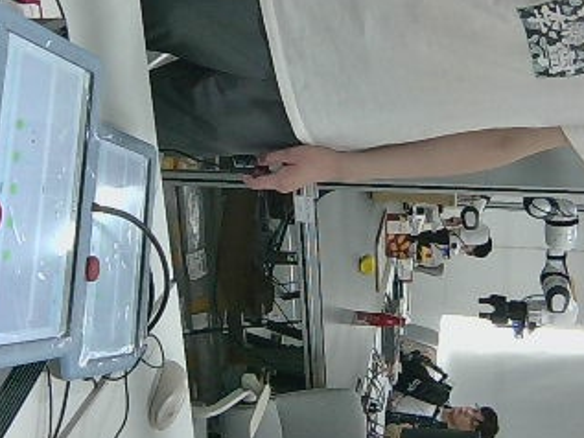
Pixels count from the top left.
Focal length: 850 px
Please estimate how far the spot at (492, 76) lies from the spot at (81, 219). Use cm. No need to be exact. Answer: 54 cm
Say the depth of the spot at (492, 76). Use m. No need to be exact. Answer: 1.06 m
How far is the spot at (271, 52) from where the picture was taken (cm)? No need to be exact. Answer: 111 cm
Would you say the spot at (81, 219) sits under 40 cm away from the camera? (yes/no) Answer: no
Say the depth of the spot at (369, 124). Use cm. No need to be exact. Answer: 114 cm
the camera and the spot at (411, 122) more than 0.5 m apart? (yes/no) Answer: yes
